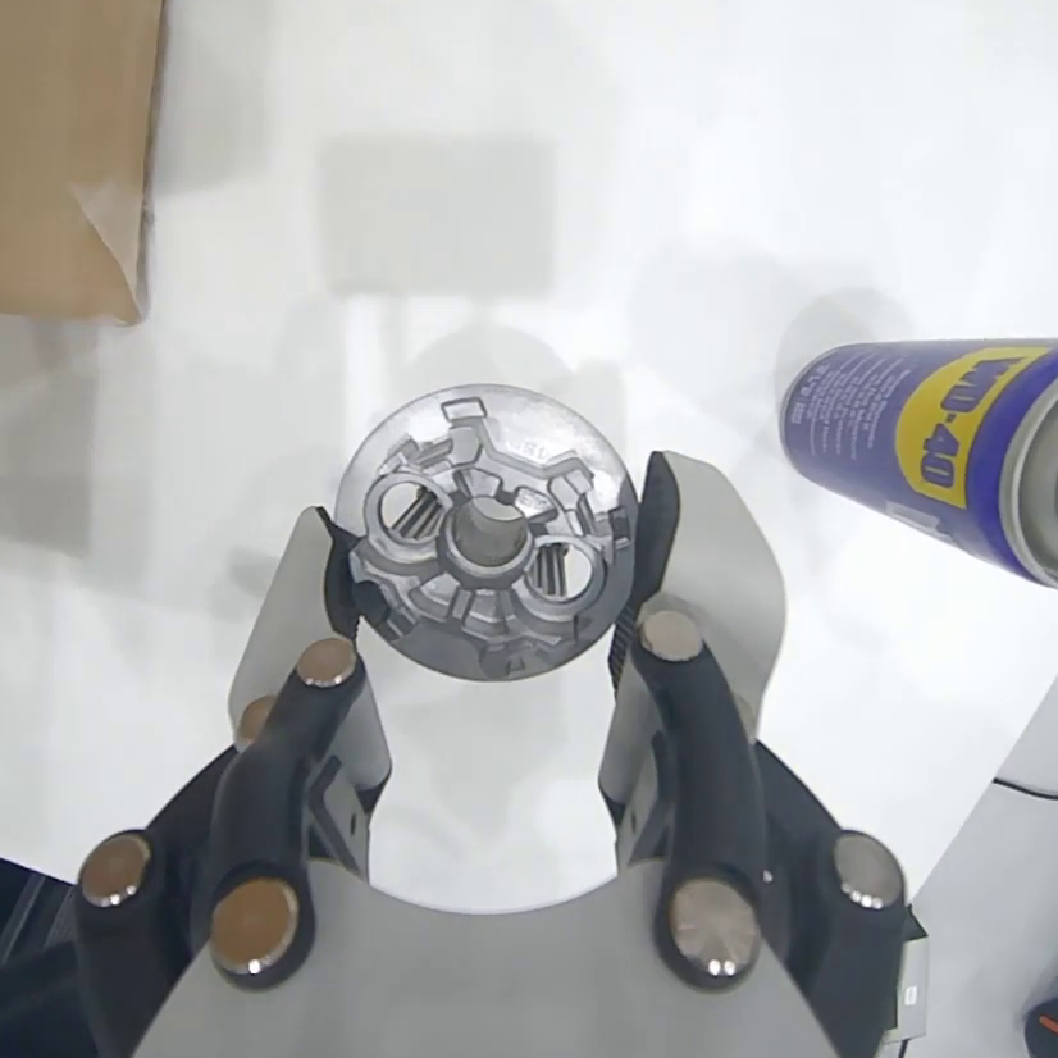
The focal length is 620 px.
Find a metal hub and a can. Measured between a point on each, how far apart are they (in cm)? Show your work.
Metal hub: at (480, 583), depth ≈ 11.6 cm
Can: at (943, 454), depth ≈ 11.6 cm
Offset in the image plane ≈ 9.2 cm
Depth offset = 11.6 − 11.6 = 0.0 cm
Straight-line distance = √(offset in the image plane² + depth offset²) = √(9.2² + 0.0²) = 9.2 cm
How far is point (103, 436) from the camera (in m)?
0.206
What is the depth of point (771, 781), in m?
0.080
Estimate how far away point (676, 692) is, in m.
0.080
